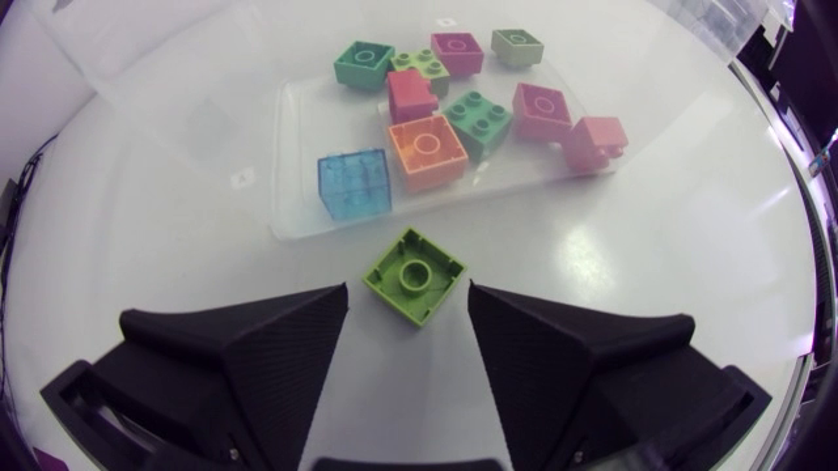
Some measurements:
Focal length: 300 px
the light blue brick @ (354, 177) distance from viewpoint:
13.0 centimetres
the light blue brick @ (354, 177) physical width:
3.1 centimetres
